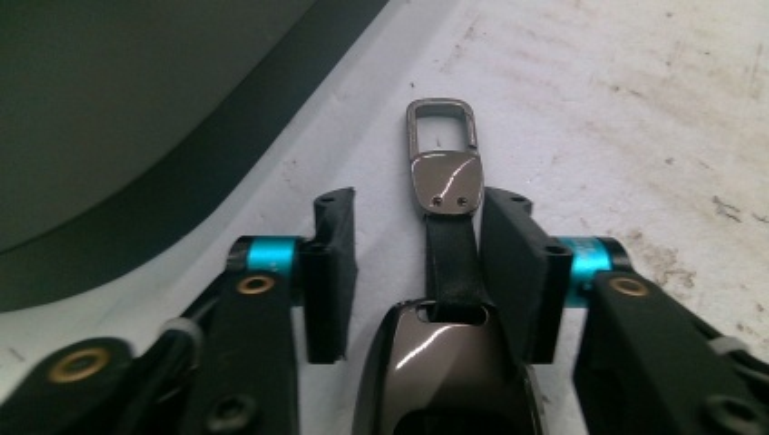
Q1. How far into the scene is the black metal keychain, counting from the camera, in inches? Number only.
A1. 3.2

